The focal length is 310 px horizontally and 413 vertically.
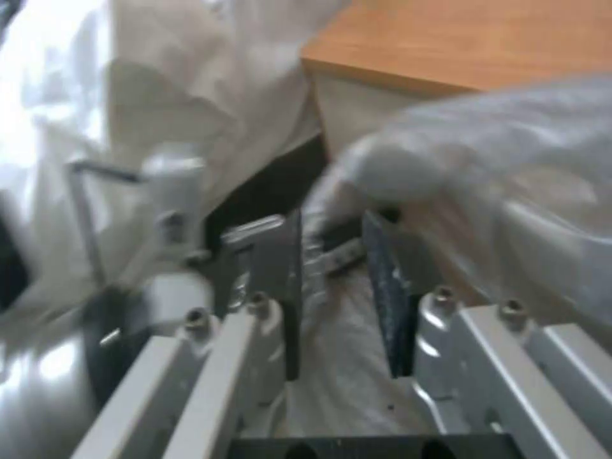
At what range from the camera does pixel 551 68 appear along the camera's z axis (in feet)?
0.846
